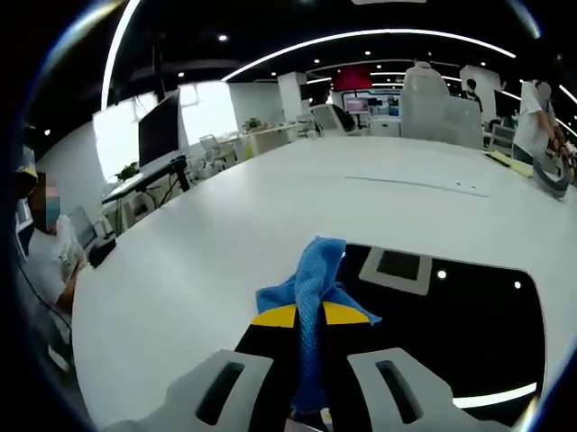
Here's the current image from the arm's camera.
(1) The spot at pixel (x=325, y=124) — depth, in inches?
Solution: Along the camera's viewing axis, the spot at pixel (x=325, y=124) is 72.1 inches out.
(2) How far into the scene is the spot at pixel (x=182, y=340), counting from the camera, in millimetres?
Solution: Along the camera's viewing axis, the spot at pixel (x=182, y=340) is 114 millimetres out.
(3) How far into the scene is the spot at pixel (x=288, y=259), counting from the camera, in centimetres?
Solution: From where the picture was taken, the spot at pixel (x=288, y=259) is about 18.9 centimetres away.
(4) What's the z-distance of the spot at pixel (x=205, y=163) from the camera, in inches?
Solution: The distance from the camera to the spot at pixel (x=205, y=163) is 156.3 inches.
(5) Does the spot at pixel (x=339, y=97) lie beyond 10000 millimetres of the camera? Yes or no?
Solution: no
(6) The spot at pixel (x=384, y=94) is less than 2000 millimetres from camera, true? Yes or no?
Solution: no
